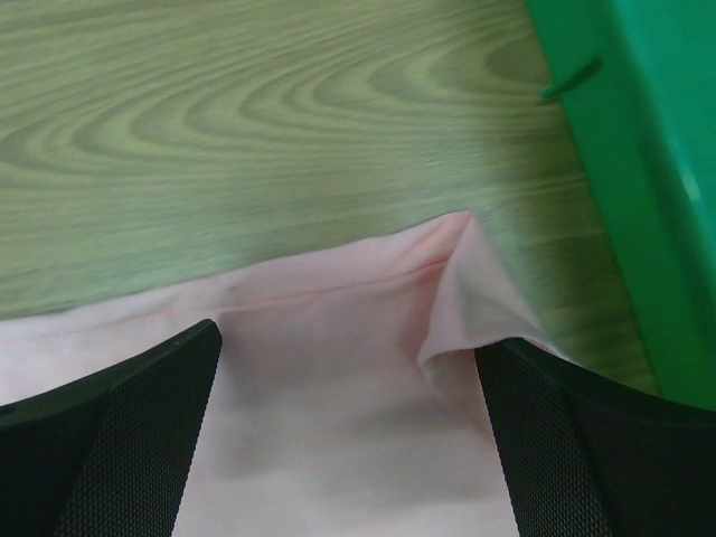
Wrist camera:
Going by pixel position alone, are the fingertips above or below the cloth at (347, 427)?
above
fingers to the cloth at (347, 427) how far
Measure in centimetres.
3.8 cm
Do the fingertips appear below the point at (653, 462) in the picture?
no
